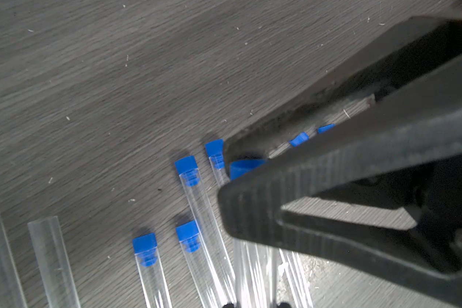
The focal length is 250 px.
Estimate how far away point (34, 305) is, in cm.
16.1
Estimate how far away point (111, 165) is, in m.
0.182
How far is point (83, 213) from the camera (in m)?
0.174
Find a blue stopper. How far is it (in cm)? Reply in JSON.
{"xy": [146, 242], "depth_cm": 18.1}
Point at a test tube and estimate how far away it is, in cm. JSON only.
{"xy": [45, 231], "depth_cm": 16.6}
